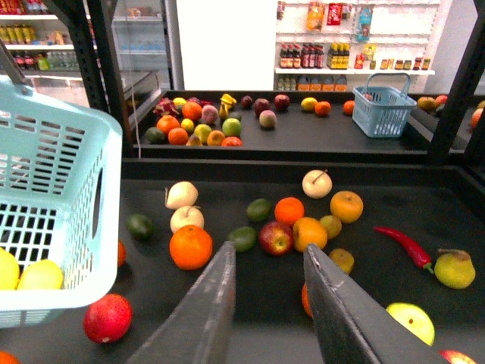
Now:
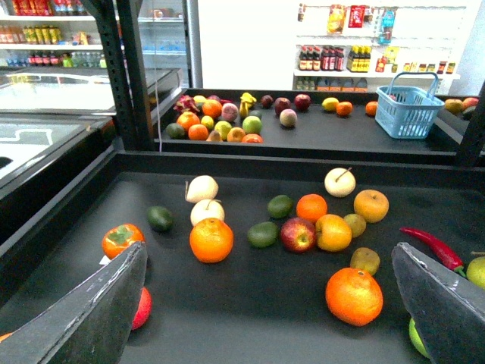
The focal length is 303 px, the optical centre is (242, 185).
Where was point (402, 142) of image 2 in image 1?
[377, 141]
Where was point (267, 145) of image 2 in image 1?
[246, 149]
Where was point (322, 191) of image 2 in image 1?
[300, 193]
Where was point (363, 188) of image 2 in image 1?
[339, 189]
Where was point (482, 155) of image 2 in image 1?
[451, 153]
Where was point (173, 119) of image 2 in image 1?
[153, 123]
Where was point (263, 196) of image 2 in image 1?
[242, 200]
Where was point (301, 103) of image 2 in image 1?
[281, 103]
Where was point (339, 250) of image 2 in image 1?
hidden
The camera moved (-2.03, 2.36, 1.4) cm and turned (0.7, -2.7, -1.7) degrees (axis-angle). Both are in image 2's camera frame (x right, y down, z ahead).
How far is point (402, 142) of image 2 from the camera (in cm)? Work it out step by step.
Match in image 1: (377, 141)
Lens distortion: small
Without the rotation = (377, 141) rotated by (-0.7, 2.7, 1.7) degrees = (395, 148)
Shift in x = 395 - 402 = -7 px, too small to triangulate
Estimated depth ≈ 126.2 cm
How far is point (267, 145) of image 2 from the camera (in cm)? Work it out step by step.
Match in image 1: (246, 149)
Lens distortion: small
Without the rotation = (246, 149) rotated by (-0.7, 2.7, 1.7) degrees = (261, 153)
Shift in y = 153 - 145 = 8 px, too small to triangulate
Estimated depth ≈ 105.8 cm
